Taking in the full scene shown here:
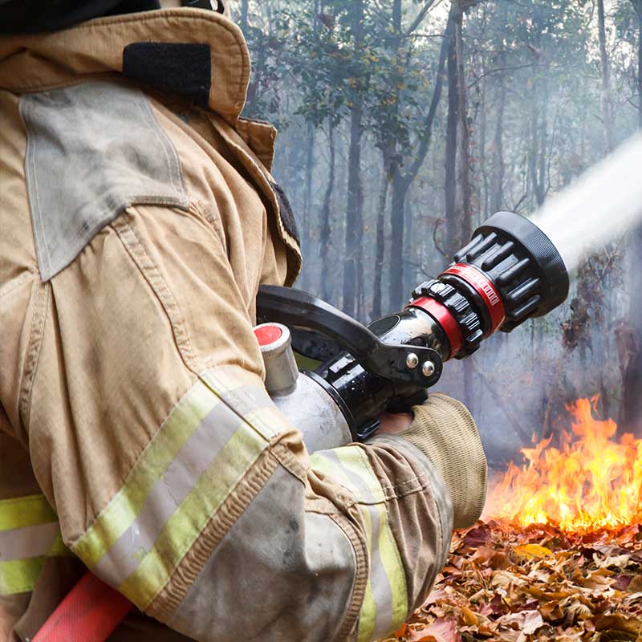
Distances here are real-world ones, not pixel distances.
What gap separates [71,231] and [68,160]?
0.12 m

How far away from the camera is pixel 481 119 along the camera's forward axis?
25.5 feet

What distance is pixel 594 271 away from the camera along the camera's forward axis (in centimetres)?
733

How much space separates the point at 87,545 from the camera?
1.03 m

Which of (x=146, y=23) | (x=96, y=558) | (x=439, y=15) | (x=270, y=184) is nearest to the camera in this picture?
(x=96, y=558)

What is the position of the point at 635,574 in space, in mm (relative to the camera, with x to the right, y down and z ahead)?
(1331, 1076, 3555)

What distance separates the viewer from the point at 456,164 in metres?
7.95

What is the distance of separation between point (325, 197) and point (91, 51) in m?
6.98

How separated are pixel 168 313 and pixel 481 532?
4.53 m

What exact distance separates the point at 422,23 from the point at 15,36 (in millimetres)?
7172

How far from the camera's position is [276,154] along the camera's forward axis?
26.3 feet

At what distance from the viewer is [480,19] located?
25.2ft

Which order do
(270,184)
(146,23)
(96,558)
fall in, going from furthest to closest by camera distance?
(270,184), (146,23), (96,558)

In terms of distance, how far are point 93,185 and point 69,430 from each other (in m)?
0.32

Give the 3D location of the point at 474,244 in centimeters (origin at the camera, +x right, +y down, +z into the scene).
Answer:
(36, -18, 198)

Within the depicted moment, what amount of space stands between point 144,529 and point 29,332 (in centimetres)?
29

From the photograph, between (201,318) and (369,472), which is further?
(369,472)

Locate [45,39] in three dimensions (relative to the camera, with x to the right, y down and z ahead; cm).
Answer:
(-39, -40, 120)

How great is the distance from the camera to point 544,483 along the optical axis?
22.6ft

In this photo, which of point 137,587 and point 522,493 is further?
point 522,493

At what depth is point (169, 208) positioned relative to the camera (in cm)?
111

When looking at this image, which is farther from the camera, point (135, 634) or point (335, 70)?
point (335, 70)

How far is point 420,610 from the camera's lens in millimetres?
3459
